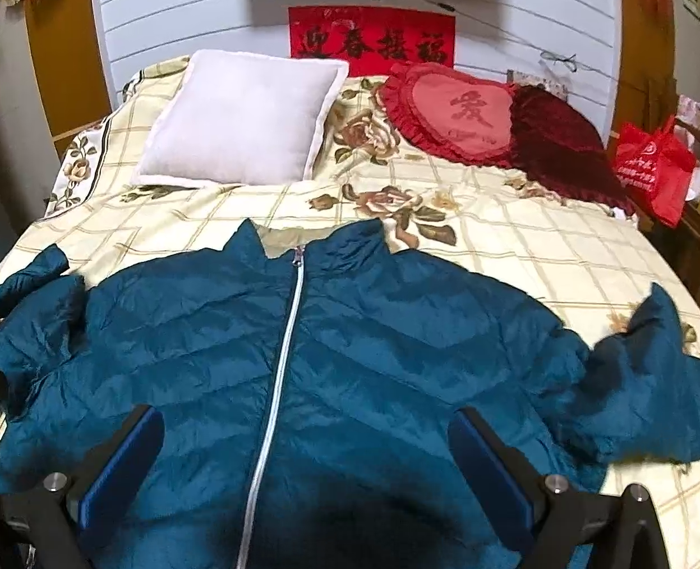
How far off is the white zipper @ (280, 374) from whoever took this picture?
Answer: approximately 283 millimetres
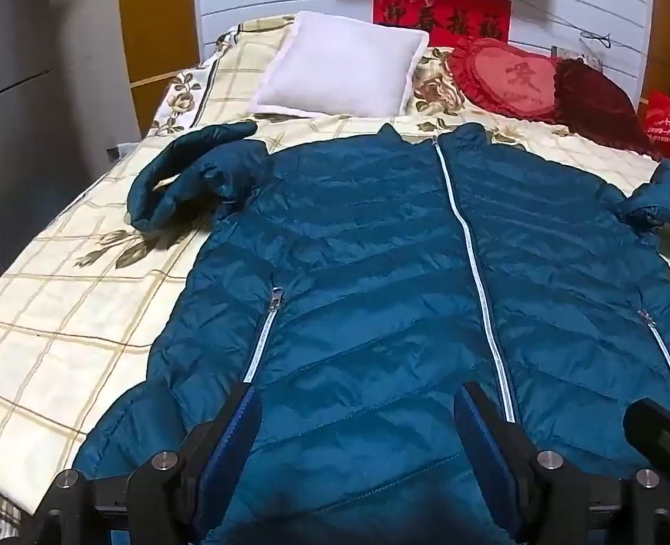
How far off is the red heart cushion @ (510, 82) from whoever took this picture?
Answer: approximately 973 millimetres
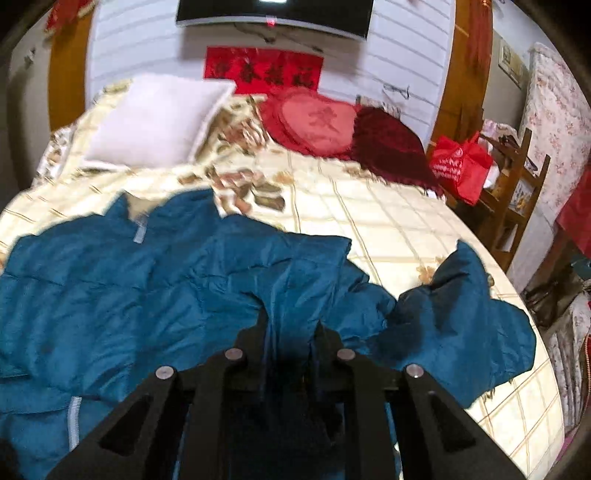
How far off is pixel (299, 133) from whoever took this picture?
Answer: approximately 766 millimetres
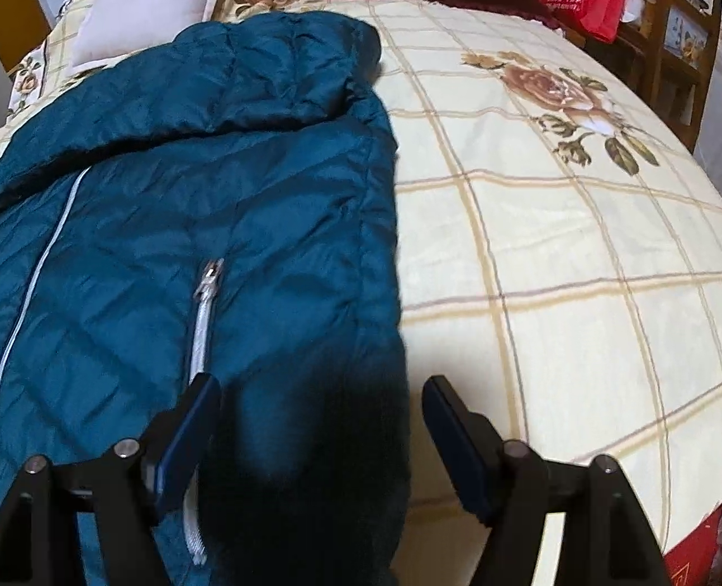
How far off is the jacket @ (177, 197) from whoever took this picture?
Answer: approximately 193 millimetres
